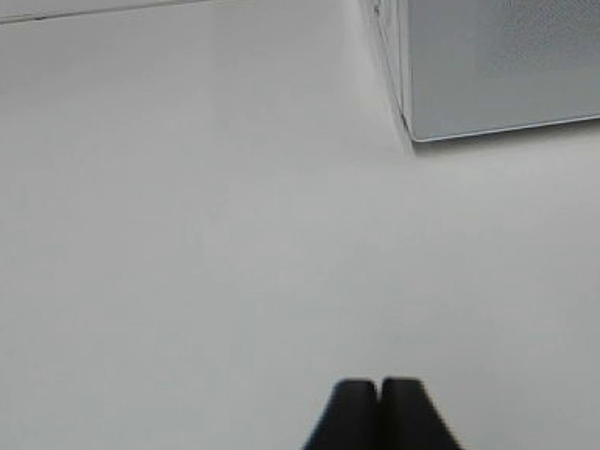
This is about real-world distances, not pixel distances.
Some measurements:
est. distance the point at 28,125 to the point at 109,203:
12cm
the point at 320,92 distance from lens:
60cm
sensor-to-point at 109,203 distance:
55cm
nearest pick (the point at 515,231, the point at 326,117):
the point at 515,231
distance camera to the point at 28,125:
62cm
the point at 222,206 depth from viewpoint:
53cm
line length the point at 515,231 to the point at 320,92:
20cm
